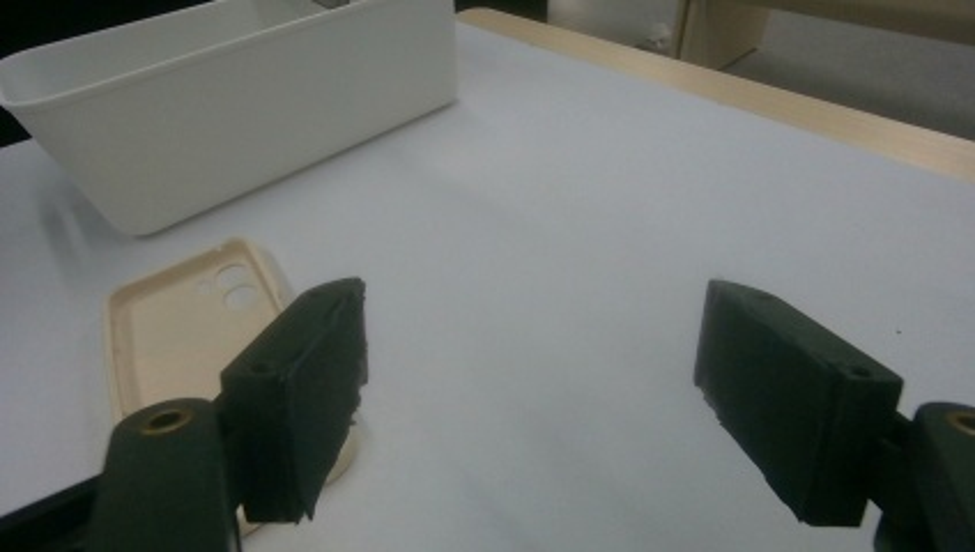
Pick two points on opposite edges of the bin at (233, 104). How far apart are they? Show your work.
Real size ~ 25.7 cm
Edge pixels: (49, 152), (454, 45)
Size in pixels = sqrt((454 - 49)**2 + (152 - 45)**2) = 419 px
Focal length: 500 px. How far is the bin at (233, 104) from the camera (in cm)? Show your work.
Distance from the camera = focal length * real size / size in pixels = 500 * 25.7 / 419 = 30.7 cm
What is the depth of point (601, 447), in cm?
19.4
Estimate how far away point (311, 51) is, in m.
0.309
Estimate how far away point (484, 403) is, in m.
0.211
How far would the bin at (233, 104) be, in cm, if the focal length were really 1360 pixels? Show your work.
Distance from the camera = focal length * real size / size in pixels = 1360 * 25.7 / 419 = 83.4 cm
